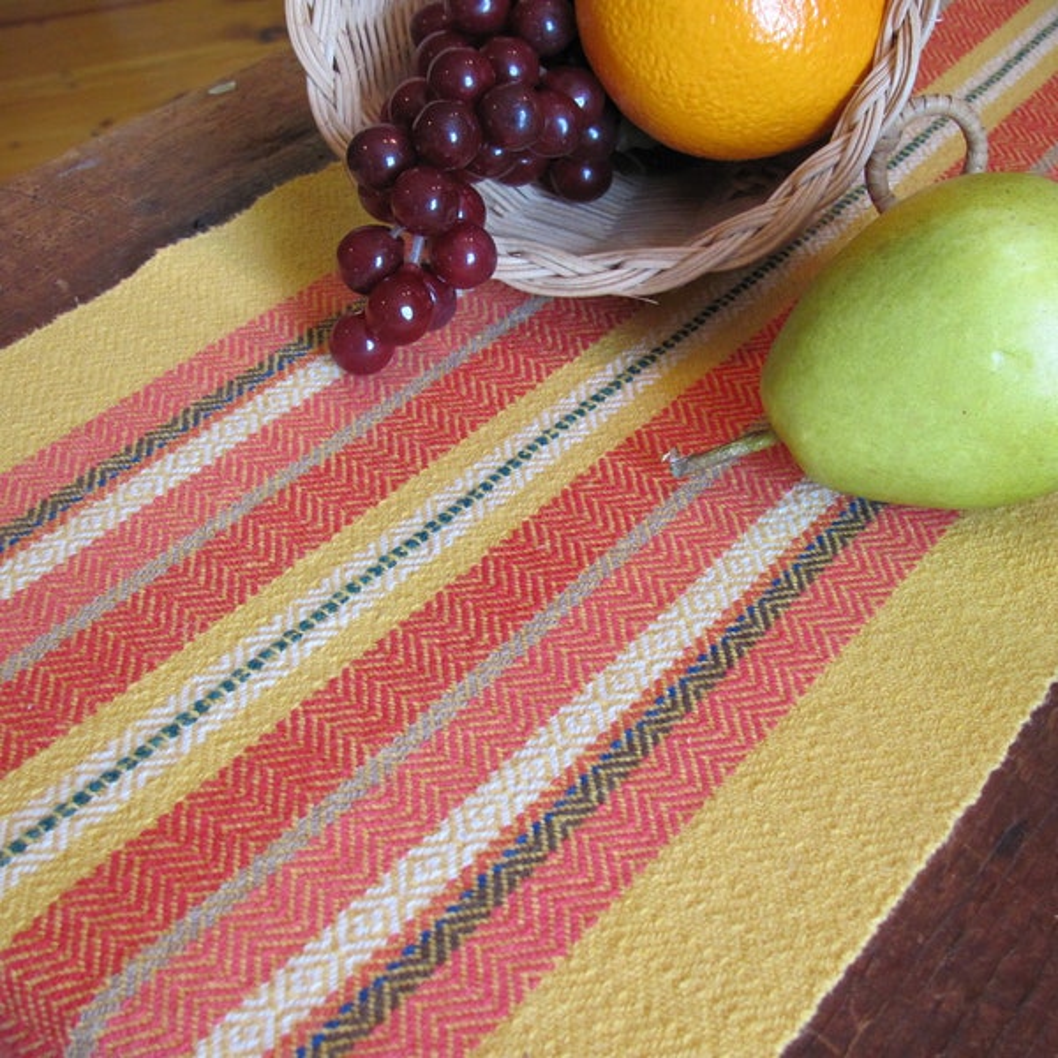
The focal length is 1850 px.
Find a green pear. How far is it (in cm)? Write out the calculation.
Location: (931, 350)
Opposite edges: (857, 494), (1020, 173)
Apparent span = √((1020 - 857)² + (494 - 173)²) = 360 px
Real span ≈ 7.6 cm
Distance = focal length · real span / apparent span = 1850 · 7.6 / 360 = 39.1 cm
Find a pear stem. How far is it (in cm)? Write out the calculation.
Location: (720, 454)
Opposite edges: (669, 468), (774, 436)
Apparent span = √((774 - 669)² + (468 - 436)²) = 110 px
Real span ≈ 2.5 cm
Distance = focal length · real span / apparent span = 1850 · 2.5 / 110 = 42.0 cm
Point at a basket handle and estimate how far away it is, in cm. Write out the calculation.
Location: (914, 115)
Opposite edges: (864, 177), (976, 111)
Apparent span = √((976 - 864)² + (177 - 111)²) = 130 px
Real span ≈ 3.0 cm
Distance = focal length · real span / apparent span = 1850 · 3.0 / 130 = 42.7 cm
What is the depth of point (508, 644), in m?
0.40
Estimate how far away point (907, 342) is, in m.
0.39
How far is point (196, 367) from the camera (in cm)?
46.1
